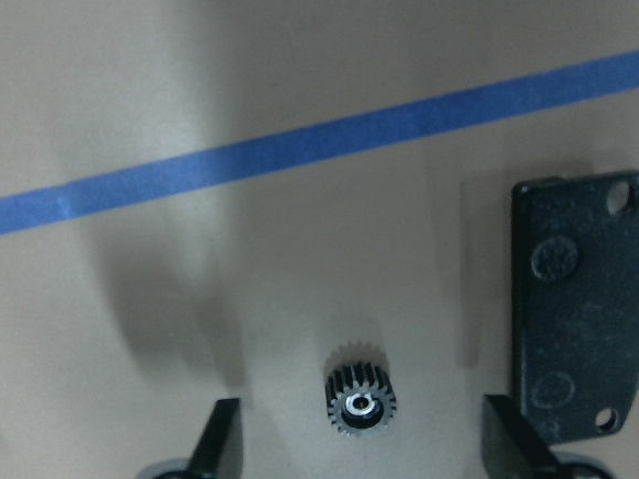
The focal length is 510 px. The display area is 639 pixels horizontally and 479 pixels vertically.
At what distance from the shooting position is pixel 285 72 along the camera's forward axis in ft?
0.433

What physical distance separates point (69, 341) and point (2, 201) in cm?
4.5

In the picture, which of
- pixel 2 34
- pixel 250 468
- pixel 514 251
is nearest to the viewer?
pixel 2 34

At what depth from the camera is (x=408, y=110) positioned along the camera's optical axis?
137 millimetres

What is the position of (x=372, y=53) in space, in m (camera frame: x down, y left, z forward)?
(-0.048, -0.014, 0.132)

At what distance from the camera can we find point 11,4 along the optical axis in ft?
0.400

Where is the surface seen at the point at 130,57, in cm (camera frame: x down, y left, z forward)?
(-4.6, 4.8, 12.8)

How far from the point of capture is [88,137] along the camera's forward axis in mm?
134

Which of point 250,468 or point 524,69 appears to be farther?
point 250,468

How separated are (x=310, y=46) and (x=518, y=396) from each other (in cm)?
12.3

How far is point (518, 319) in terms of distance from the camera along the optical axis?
151 millimetres

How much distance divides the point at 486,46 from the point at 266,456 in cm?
14.5

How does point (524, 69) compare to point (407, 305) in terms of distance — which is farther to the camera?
point (407, 305)

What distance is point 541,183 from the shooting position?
0.458 feet

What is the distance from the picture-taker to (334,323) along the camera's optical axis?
0.158 meters

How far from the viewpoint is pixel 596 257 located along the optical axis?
0.145 meters

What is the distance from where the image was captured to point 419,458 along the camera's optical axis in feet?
0.585

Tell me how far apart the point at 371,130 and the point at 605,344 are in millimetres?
97

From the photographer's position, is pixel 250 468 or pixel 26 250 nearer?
pixel 26 250

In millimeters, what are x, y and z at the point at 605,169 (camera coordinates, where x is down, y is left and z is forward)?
(-20, -83, 147)

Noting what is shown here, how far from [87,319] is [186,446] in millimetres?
55

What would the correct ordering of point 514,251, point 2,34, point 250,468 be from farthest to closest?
point 250,468 > point 514,251 > point 2,34

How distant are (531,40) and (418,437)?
0.426 feet
